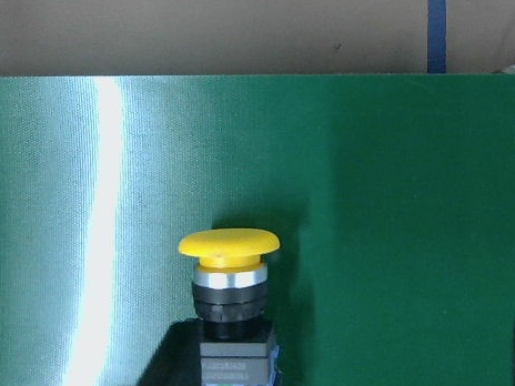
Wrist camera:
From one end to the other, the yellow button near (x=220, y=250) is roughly 3.8 cm.
